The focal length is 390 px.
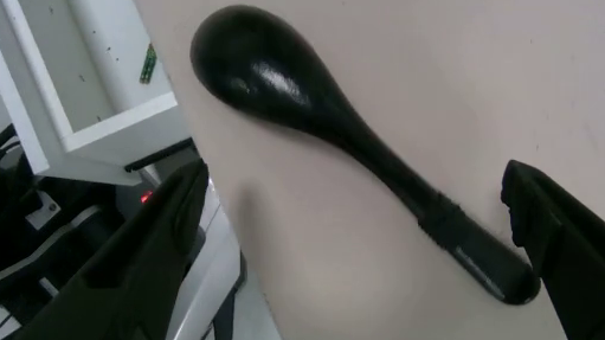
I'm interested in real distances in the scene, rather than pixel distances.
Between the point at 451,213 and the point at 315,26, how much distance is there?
0.309ft

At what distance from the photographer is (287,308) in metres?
0.151

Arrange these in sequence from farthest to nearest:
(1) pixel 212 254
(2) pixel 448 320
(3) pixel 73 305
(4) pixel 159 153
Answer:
(1) pixel 212 254 > (4) pixel 159 153 > (2) pixel 448 320 > (3) pixel 73 305

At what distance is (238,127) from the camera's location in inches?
6.20

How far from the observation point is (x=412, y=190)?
0.139 m

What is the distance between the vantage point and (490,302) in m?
0.148

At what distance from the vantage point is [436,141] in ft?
0.509

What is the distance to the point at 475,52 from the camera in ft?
0.519

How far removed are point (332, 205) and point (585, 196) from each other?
107 millimetres

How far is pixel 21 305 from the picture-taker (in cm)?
64.9

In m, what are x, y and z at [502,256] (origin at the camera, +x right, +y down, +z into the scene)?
(0.078, 0.034, 0.143)

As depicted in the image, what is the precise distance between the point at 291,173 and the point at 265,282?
1.75 inches

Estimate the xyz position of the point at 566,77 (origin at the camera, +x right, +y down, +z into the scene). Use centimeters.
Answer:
(11.2, -4.0, 15.6)

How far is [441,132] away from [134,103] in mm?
539

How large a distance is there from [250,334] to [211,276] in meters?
0.178

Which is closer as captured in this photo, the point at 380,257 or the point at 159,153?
the point at 380,257

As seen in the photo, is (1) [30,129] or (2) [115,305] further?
(1) [30,129]

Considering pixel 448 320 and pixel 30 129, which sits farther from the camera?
pixel 30 129

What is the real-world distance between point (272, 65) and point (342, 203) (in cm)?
5.9

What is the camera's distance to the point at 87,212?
29.41 inches

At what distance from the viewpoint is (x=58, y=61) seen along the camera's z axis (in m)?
0.498

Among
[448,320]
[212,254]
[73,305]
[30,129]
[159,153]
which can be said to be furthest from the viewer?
[212,254]

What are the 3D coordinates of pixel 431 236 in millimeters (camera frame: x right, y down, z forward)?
(50, 26, 145)
